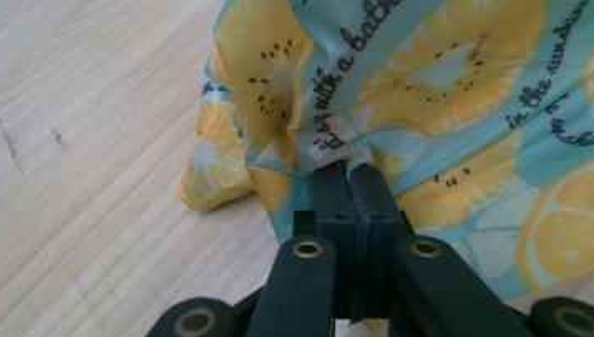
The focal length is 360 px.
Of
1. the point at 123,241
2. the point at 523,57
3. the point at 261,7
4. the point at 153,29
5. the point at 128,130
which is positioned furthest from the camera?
the point at 153,29

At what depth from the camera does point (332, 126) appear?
0.09 meters

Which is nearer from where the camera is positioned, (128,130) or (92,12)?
(128,130)

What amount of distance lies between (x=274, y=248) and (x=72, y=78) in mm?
138

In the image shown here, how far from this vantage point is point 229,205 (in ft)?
0.42

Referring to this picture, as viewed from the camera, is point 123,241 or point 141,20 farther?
point 141,20

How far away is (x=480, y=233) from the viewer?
0.09 m

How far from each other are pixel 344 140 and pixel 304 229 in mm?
25

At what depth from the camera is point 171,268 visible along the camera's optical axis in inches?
4.92

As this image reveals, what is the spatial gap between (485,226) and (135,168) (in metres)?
0.13

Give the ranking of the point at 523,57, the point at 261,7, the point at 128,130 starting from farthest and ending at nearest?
1. the point at 128,130
2. the point at 523,57
3. the point at 261,7

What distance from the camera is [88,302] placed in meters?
0.13

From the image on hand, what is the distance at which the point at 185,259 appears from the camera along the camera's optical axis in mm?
125

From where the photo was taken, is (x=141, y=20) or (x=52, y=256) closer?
(x=52, y=256)

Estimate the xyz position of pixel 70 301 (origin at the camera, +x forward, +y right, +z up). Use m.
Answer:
(0.130, -0.081, -0.048)

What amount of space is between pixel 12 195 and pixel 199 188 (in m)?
0.10

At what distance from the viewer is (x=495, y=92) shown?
0.303 ft

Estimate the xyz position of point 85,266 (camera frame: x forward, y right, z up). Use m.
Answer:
(0.134, -0.078, -0.036)

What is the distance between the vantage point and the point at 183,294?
12.0 cm

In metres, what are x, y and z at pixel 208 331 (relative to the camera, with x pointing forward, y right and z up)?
(0.055, -0.013, -0.025)

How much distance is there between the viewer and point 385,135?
3.80 inches

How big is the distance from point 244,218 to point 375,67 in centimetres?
6.6

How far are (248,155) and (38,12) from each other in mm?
198
